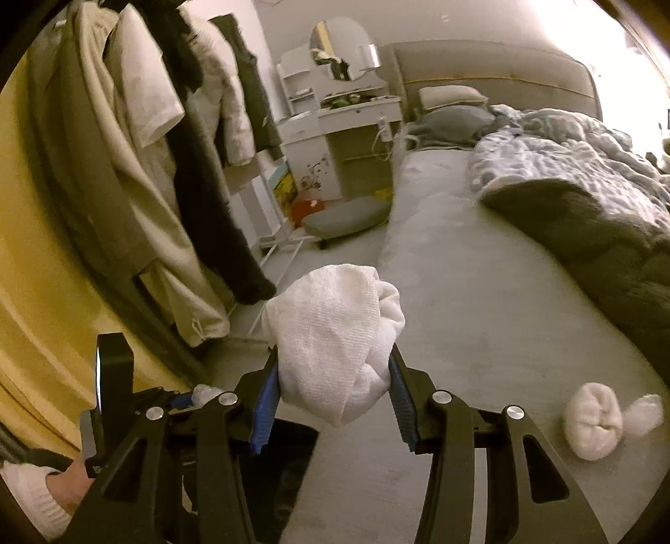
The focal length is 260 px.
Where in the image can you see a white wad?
[593, 419]

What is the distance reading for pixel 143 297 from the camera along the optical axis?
0.57 metres

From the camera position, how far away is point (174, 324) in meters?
0.69

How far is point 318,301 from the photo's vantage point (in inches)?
4.35

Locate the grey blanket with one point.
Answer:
(607, 234)

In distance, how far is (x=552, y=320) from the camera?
0.21 meters

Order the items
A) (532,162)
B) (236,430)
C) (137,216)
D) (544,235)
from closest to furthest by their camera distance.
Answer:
(236,430) → (544,235) → (137,216) → (532,162)

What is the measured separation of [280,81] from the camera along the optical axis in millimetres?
1342

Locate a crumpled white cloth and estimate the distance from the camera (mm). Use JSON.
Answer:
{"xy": [335, 335], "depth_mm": 103}

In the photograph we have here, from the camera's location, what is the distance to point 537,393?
16.1 centimetres

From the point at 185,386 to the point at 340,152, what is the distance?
1545 mm

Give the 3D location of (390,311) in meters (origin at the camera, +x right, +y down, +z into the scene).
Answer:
(0.026, 0.014, 0.117)

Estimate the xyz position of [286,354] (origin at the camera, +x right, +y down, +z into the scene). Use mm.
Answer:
(-20, 30, 101)

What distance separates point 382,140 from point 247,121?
80.5cm

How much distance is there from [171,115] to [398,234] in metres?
0.51

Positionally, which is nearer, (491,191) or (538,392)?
(538,392)

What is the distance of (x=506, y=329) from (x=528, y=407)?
92mm

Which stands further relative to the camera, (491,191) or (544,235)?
(491,191)

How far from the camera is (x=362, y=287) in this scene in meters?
0.11

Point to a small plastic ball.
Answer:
(645, 410)

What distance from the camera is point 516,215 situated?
34.7cm
